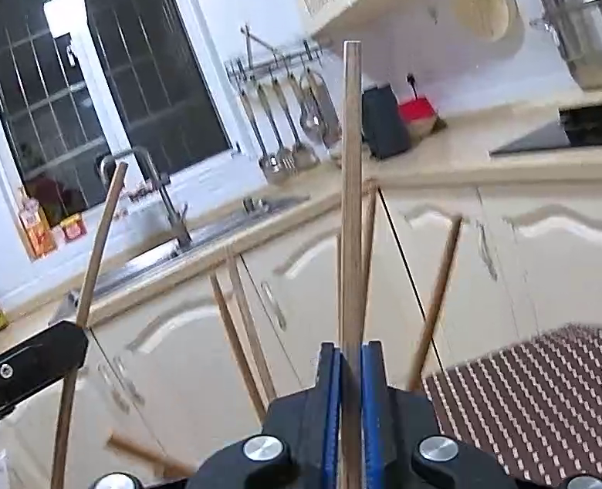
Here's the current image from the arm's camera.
I'd like the distance from the camera to the point at (164, 317). In cm, please. Reply in plain English.
Answer: Around 111 centimeters.
how far away is the point at (42, 251) from the camera in this shot
In cm, please. Reply in plain English.
Answer: 151 centimeters, roughly.
Please report the distance between the lens and the point at (314, 18). In cm, please. Reply in plain English.
Answer: The camera is 168 centimeters from the point at (314, 18).
Could you estimate how far the point at (177, 201) is from the camera? In cm, please. Reply in plain English.
Answer: It's 168 centimeters away.
Estimate depth: the point at (231, 395). In cm, please. Reply in plain English.
Answer: It's 118 centimeters away.
How much is the distance from the point at (314, 18) to the point at (204, 232)? In cm, please. Reply in plain English.
Answer: My estimate is 91 centimeters.
Looking at this photo, what's the depth of the point at (204, 232)? In cm, please. Reply in plain English.
Answer: 150 centimeters, roughly.
